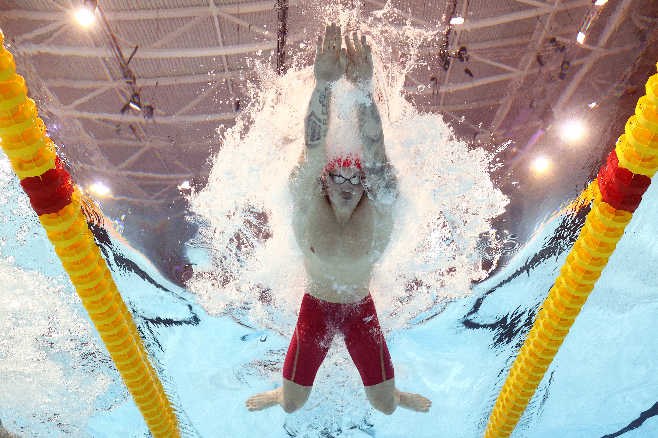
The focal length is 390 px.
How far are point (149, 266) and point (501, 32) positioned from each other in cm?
364

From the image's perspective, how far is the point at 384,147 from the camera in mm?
2232

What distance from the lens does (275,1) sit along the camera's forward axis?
9.73 ft

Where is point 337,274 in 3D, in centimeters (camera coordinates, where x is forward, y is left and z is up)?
(259, -5, -37)

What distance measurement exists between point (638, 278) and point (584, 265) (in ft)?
6.41

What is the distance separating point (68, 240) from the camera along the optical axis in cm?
205

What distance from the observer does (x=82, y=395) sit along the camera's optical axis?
4258mm

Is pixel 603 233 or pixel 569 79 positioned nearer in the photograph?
pixel 603 233

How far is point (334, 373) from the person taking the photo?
14.3 feet

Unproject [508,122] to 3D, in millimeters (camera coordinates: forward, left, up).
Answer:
(3434, -1573, 845)

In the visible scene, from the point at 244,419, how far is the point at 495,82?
4.73m

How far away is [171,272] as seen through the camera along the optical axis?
3744mm

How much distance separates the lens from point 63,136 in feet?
9.38

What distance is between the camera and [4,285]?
337cm

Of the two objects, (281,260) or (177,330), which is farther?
(177,330)

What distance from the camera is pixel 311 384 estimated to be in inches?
112

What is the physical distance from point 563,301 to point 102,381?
4.34 meters

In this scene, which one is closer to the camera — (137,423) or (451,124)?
(451,124)

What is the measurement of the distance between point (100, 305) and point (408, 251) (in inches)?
96.0

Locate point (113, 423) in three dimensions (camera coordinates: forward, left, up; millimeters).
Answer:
(4633, 2546, -2418)

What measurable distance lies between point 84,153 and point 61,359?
2234 millimetres

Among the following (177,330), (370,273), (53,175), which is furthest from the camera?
(177,330)

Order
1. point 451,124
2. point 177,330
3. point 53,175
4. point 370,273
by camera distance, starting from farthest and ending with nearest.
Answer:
point 177,330, point 451,124, point 370,273, point 53,175
